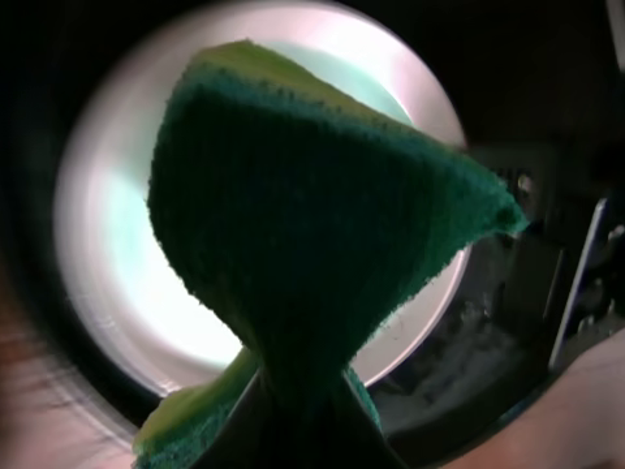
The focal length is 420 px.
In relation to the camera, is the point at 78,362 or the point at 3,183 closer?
the point at 3,183

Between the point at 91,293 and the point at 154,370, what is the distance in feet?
0.156

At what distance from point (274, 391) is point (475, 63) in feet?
0.699

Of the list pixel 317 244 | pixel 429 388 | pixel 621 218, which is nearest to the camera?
pixel 317 244

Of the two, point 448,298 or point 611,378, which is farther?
point 611,378

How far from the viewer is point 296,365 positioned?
0.078m

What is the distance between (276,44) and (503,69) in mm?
129

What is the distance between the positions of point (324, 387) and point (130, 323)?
14.1 centimetres

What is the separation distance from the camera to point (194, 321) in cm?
19.9

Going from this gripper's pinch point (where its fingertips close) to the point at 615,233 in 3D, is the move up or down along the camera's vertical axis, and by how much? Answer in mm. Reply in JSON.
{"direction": "up", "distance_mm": 34}

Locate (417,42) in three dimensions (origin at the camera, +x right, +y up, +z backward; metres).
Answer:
(0.052, 0.096, -0.211)

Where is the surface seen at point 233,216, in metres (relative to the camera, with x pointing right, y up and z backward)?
(-0.015, 0.003, -0.079)

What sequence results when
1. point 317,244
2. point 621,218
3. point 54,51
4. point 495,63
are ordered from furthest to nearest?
point 495,63
point 54,51
point 621,218
point 317,244

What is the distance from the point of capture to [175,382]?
0.202 metres

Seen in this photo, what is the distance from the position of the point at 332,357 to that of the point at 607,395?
1.159ft

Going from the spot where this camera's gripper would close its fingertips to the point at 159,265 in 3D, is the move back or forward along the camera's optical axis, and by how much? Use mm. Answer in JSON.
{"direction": "forward", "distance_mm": 92}

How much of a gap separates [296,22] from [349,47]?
2.8cm

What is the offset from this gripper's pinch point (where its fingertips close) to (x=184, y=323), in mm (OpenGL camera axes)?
(-57, -8, -102)

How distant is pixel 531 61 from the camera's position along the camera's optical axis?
9.36 inches

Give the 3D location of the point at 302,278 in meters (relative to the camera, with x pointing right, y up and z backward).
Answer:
(-0.002, -0.008, -0.078)

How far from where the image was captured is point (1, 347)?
6.82 inches

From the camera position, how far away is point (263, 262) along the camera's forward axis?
0.078 meters

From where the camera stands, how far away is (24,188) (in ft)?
0.532

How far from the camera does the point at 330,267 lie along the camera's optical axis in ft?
0.258

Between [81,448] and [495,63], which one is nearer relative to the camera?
[81,448]

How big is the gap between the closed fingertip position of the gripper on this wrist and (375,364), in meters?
0.153

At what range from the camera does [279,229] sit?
0.078 meters
